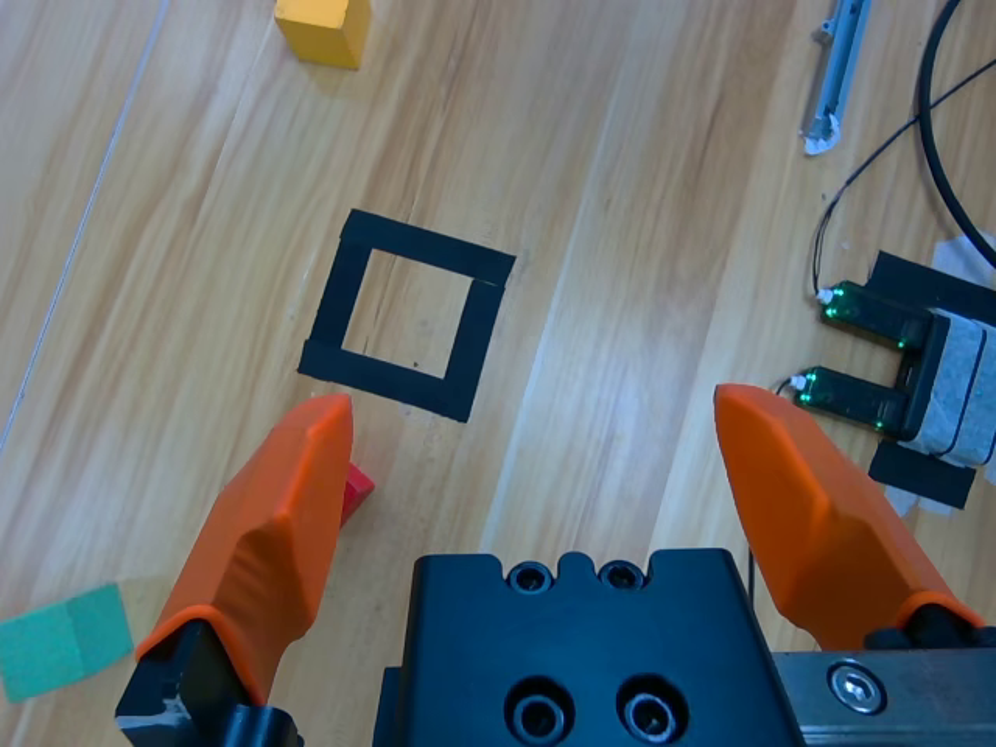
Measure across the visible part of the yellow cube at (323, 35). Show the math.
Real span ≈ 4.9 cm
Opposite edges: (284, 35), (368, 35)
Span in the image = 368 − 284 = 84 px
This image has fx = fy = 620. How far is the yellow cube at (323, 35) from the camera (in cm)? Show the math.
Depth = focal length × real span / span in the image = 620 × 4.9 / 84 = 36.2 cm
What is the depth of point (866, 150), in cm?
36.3
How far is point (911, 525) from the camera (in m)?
0.342
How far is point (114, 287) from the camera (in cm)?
36.2
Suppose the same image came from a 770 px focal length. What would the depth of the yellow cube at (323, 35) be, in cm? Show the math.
Depth = focal length × real span / span in the image = 770 × 4.9 / 84 = 44.9 cm
